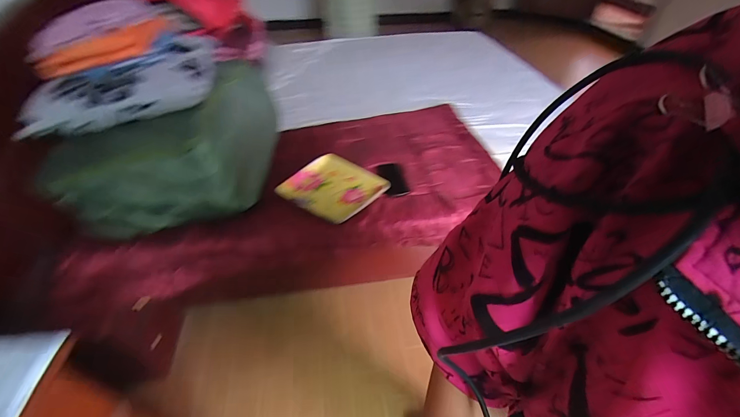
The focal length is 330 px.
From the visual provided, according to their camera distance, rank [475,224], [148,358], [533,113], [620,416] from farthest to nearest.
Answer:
[533,113] > [148,358] > [475,224] > [620,416]

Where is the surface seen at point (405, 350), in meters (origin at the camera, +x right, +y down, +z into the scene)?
(0.123, 0.484, 1.117)

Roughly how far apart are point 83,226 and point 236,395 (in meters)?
0.668

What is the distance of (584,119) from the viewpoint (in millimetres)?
170

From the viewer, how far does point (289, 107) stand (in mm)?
1563

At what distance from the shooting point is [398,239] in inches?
39.53

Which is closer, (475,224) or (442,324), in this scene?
(475,224)

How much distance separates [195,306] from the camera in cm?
120.7

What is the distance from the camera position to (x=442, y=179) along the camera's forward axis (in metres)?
1.112

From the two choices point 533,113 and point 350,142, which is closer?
point 350,142

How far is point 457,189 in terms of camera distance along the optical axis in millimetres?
1070

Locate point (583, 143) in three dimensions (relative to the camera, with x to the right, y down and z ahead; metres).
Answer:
(0.107, -0.033, 0.163)

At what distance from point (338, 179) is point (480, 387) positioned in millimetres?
882

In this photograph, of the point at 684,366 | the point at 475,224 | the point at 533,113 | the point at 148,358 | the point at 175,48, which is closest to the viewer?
the point at 684,366

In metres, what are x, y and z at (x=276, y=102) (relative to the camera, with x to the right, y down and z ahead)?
(-0.444, -0.505, 1.555)

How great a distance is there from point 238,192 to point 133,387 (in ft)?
2.454

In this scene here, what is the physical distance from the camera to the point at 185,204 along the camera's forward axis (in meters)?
0.897

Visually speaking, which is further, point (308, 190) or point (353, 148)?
point (353, 148)

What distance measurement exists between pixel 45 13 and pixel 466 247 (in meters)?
1.319

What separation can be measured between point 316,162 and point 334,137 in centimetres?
19.8

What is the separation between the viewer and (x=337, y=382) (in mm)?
1047

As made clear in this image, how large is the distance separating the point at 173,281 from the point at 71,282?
0.212m

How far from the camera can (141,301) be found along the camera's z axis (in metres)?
0.896
